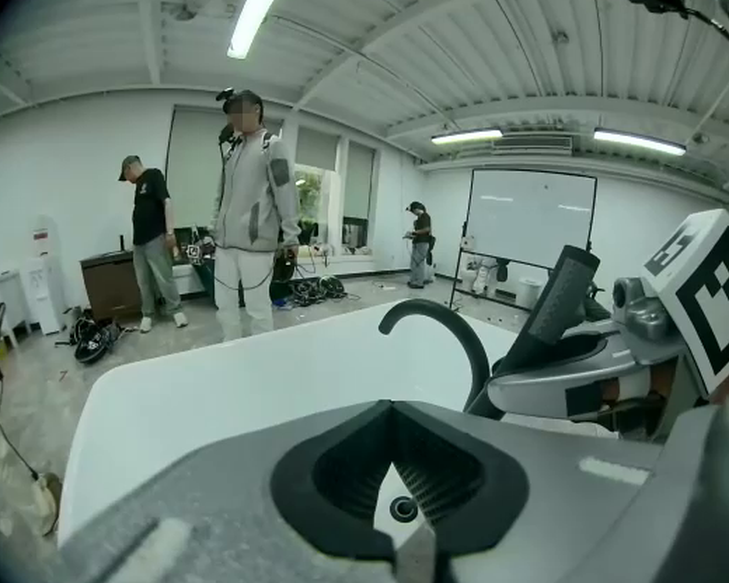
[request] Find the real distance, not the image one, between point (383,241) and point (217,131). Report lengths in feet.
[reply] Roughly 10.7 feet
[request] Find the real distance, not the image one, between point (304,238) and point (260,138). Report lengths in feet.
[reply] Roughly 8.3 feet
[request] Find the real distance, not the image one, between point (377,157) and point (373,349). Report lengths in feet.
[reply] Roughly 12.6 feet
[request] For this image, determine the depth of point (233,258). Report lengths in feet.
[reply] Roughly 3.8 feet
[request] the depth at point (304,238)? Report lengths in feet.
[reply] Roughly 11.4 feet
